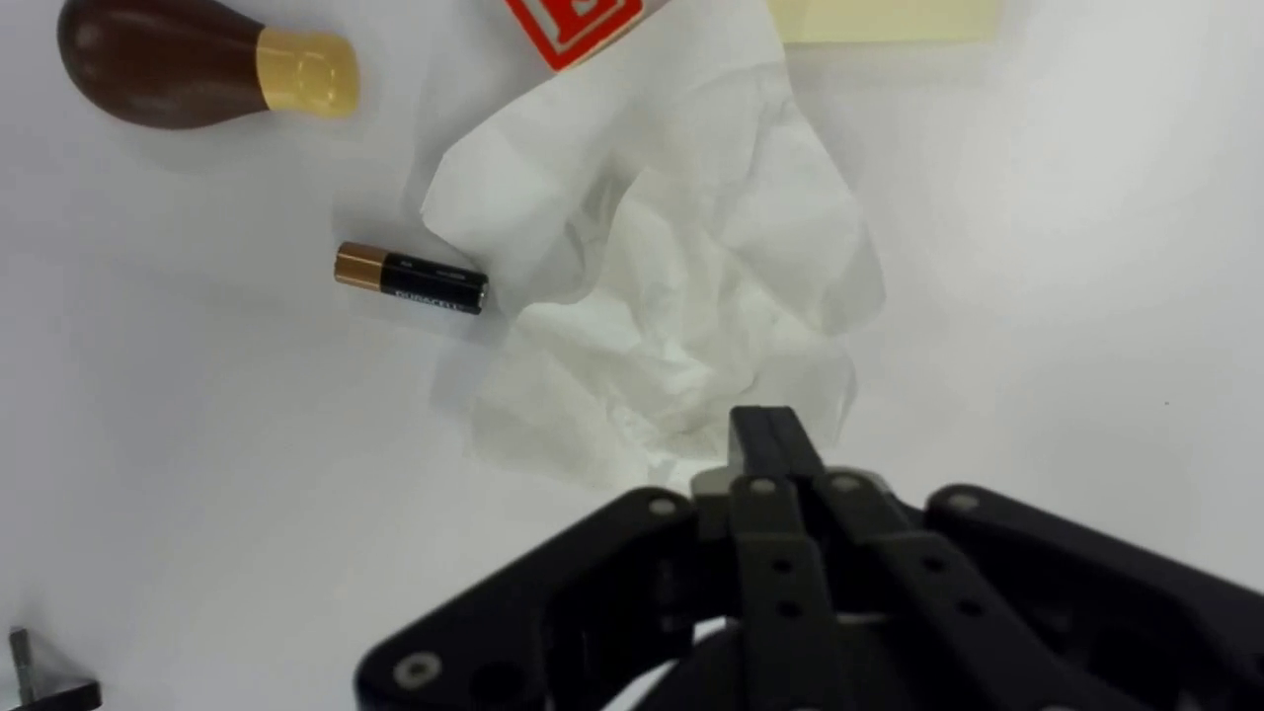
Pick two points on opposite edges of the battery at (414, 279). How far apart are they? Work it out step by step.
Real size ≈ 4.7 cm
Edges: (335, 260), (484, 296)
Size in pixels = sqrt((484 - 335)^2 + (296 - 260)^2) = 153 px
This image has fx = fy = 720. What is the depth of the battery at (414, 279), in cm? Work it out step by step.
Distance = focal length * real size / size in pixels = 720 * 4.7 / 153 = 22.1 cm
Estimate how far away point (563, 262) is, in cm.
23.6
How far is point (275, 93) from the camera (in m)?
0.22
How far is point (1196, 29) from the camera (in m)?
0.21
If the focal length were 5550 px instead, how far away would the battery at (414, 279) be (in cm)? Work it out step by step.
Distance = focal length * real size / size in pixels = 5550 * 4.7 / 153 = 170.5 cm
